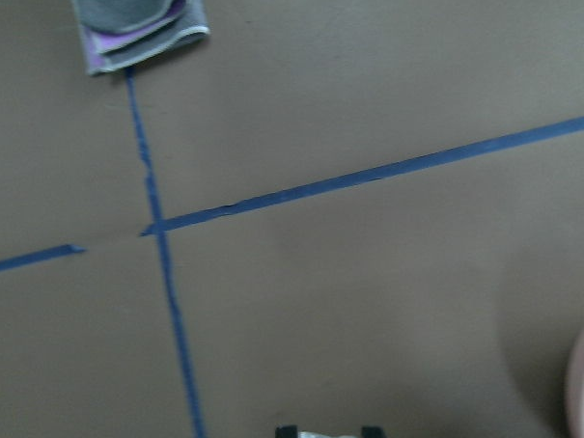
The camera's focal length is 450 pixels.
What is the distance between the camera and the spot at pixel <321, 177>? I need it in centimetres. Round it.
~36 cm
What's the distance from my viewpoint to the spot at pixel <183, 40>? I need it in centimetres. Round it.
~39 cm
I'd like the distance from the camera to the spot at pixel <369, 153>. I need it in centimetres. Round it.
~36 cm
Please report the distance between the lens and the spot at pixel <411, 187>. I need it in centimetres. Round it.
~35 cm
